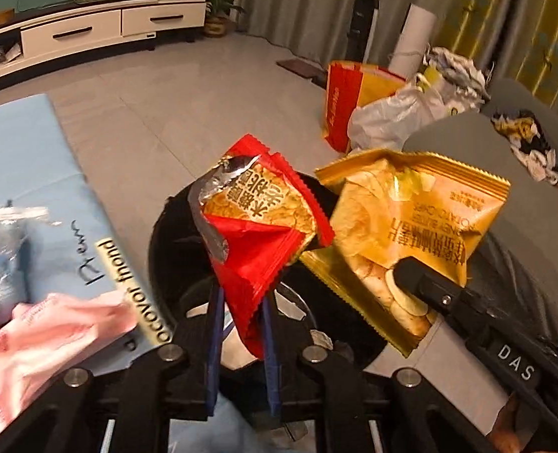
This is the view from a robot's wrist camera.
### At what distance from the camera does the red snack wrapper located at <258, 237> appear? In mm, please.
Its depth is about 118 mm.

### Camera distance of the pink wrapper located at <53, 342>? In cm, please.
Close to 11.2 cm.

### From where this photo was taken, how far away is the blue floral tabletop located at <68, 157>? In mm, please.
Maybe 271 mm.

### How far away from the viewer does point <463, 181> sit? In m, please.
Close to 0.154 m.

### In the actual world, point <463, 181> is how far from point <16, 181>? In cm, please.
Just about 38.6 cm.

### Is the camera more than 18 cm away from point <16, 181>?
yep

